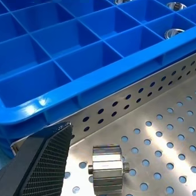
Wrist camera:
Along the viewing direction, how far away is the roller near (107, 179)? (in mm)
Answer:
157 millimeters
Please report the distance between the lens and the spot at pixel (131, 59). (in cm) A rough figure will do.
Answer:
20 centimeters
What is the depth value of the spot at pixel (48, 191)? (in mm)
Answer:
76 millimeters
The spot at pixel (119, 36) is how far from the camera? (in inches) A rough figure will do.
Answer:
10 inches
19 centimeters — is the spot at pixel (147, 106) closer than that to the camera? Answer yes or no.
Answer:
No
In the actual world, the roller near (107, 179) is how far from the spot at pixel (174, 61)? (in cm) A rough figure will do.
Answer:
14 centimeters
